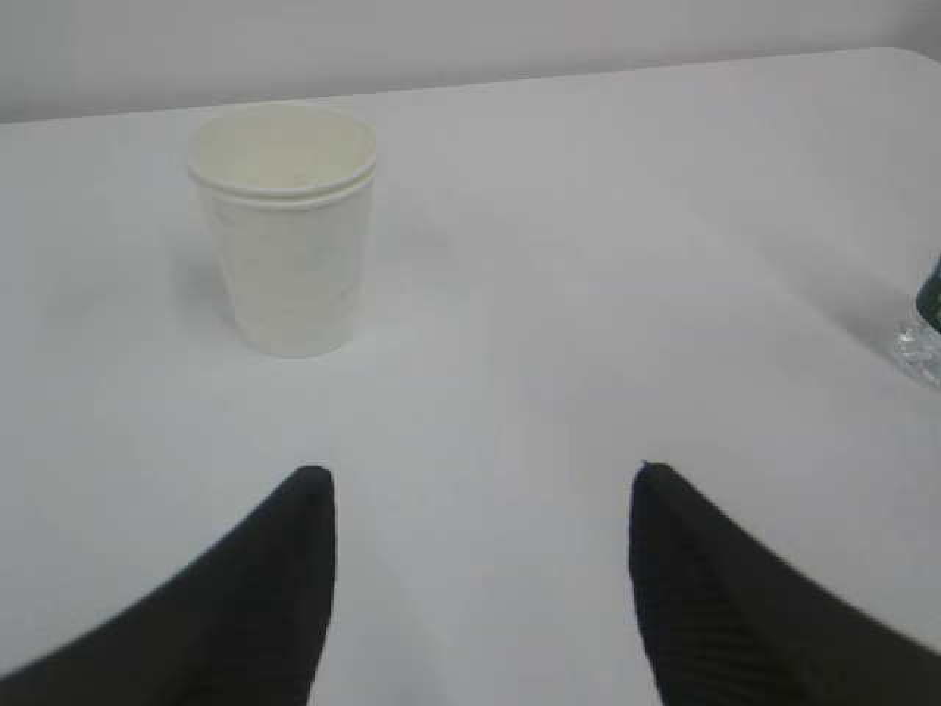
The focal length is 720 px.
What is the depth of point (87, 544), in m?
0.24
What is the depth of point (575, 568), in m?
0.25
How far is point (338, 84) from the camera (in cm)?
53.3
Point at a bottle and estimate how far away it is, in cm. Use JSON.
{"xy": [916, 352], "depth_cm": 35.0}
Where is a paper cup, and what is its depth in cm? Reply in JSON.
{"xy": [283, 172], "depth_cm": 29.0}
